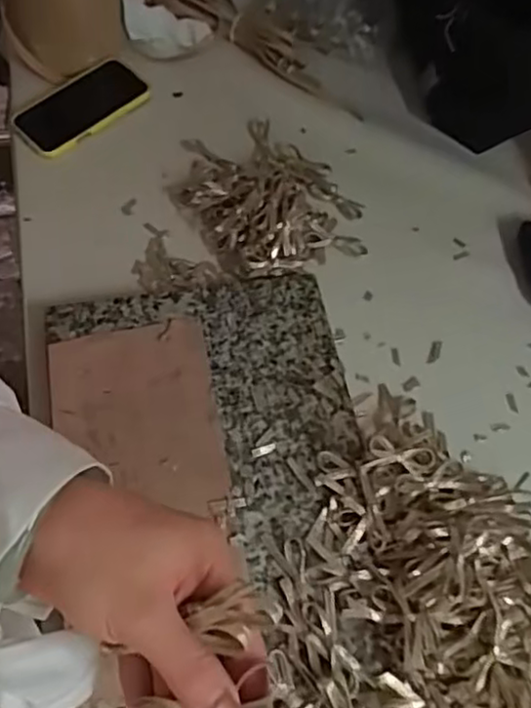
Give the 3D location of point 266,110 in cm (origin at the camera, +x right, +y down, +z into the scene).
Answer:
(0.2, -30.3, 84.6)

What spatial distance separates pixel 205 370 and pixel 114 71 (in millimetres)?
443

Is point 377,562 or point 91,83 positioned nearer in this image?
point 377,562

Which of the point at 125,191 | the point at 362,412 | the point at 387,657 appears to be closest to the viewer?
the point at 387,657

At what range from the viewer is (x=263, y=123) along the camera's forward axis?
32.85 inches

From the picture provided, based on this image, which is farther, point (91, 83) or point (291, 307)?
point (91, 83)

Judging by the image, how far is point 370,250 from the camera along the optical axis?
773 mm

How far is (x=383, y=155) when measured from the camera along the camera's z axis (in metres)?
0.836

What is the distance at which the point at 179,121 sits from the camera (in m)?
0.852

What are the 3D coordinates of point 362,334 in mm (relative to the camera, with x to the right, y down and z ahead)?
(101, -21, 724)

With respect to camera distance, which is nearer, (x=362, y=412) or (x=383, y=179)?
(x=362, y=412)

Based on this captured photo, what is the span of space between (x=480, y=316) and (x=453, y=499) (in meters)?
0.215

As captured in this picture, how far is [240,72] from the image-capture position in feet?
2.863

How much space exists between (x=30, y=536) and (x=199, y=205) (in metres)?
0.545

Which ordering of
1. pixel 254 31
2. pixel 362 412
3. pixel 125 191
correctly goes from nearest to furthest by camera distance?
1. pixel 362 412
2. pixel 125 191
3. pixel 254 31

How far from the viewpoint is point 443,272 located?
0.764 metres

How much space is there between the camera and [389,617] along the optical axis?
0.567m

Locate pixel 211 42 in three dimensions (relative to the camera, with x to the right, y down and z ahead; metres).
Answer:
(-0.071, -0.408, 0.882)

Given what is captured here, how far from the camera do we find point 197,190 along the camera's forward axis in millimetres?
774

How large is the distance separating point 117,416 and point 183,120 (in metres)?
0.412

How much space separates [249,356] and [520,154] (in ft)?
1.448

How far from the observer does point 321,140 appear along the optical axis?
842 mm

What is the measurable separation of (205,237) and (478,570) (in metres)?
0.428
